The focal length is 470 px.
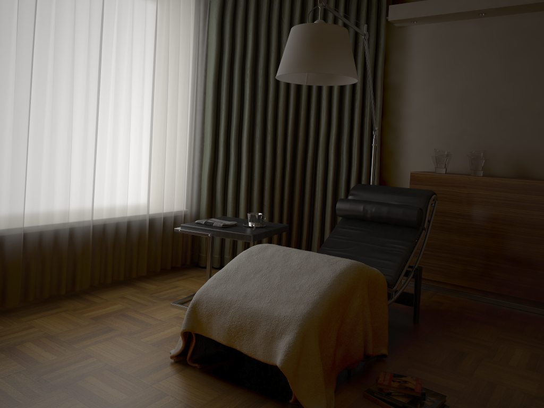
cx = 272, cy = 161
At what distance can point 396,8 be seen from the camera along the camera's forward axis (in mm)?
3972

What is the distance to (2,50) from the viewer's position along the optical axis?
260cm

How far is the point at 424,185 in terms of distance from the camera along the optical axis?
3619mm

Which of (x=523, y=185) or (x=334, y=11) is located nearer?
(x=334, y=11)

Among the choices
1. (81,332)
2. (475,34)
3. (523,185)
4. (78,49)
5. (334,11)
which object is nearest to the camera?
(81,332)

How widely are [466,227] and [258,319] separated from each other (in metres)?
2.13

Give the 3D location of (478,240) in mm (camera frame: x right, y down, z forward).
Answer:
(1494, 568, 3388)

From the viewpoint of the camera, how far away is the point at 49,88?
283cm

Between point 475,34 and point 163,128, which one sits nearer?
point 163,128

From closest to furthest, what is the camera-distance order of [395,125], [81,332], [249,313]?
[249,313]
[81,332]
[395,125]

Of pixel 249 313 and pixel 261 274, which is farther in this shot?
pixel 261 274

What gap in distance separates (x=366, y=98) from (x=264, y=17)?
1104 millimetres

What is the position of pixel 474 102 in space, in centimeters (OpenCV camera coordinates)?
(165, -48, 383)

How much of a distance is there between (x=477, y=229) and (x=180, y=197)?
88.5 inches

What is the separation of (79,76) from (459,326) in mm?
2832

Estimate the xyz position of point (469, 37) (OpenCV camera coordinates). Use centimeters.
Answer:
(162, -102, 385)

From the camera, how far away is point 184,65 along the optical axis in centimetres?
371

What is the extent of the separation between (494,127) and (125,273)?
305cm

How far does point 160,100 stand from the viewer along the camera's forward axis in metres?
3.54

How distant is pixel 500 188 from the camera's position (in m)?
3.31

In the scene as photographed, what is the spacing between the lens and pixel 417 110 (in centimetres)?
410

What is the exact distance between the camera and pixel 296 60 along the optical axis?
7.88 feet

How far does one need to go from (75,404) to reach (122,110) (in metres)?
1.97
